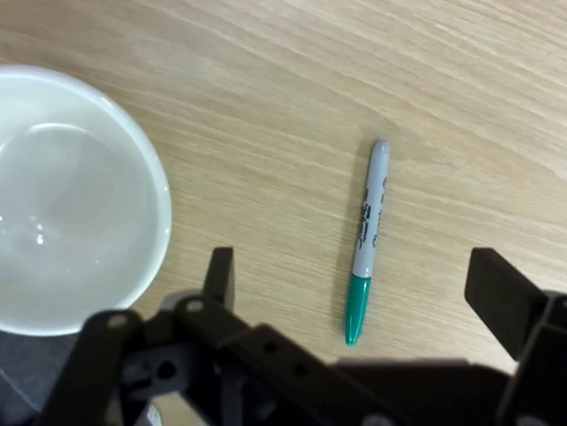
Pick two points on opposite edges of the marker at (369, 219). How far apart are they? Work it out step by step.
Actual size ≈ 13.3 cm
Edge pixels: (349, 346), (382, 141)
Size in the image = √((382 − 349)² + (346 − 141)²) = 208 px
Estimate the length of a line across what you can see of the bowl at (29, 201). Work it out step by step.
Actual size ≈ 13.0 cm
Edge pixels: (29, 66), (29, 335)
Size in the image = 335 − 66 = 269 px
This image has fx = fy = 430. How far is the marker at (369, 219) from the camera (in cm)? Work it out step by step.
Depth = focal length × actual size / size in the image = 430 × 13.3 / 208 = 27.5 cm
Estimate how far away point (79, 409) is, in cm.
8.0
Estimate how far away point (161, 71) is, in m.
0.242
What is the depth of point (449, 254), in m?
0.281
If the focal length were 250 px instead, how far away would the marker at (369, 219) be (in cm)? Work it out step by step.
Depth = focal length × actual size / size in the image = 250 × 13.3 / 208 = 16.0 cm
